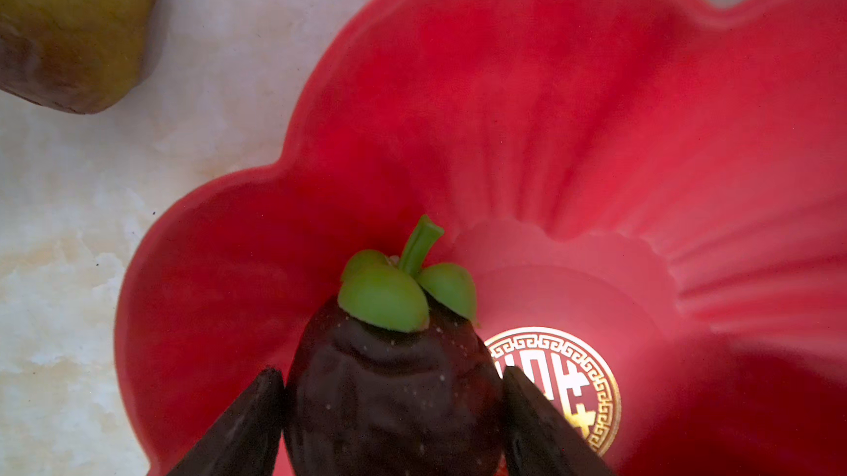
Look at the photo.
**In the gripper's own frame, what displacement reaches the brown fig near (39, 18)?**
left 3.6 inches, then up 3.5 inches, then forward 1.4 inches

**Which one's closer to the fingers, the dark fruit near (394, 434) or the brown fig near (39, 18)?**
dark fruit

